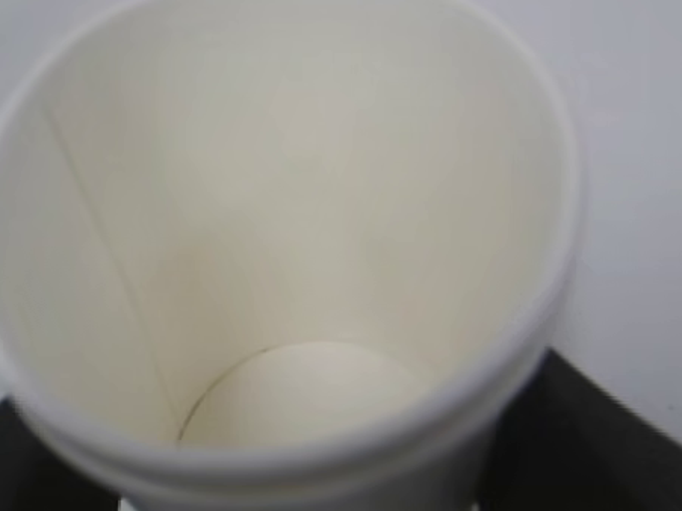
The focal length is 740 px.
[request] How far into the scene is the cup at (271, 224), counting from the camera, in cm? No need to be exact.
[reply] Roughly 14 centimeters from the viewpoint.
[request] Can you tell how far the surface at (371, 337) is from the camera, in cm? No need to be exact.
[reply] 16 centimeters or so.
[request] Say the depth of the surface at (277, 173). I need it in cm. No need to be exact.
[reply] The depth is 13 centimeters.
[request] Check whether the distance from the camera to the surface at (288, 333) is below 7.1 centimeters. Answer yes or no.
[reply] no
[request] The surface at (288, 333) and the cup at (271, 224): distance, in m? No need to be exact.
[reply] I get 0.03 meters.
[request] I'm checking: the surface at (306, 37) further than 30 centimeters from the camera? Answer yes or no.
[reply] no
